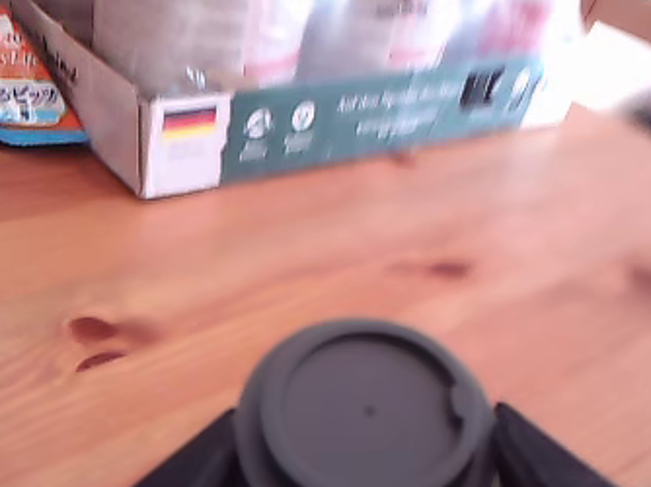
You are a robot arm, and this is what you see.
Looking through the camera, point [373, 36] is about 43.2 cm away.
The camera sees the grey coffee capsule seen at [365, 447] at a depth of 11.0 cm.
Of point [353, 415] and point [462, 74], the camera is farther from point [462, 74].
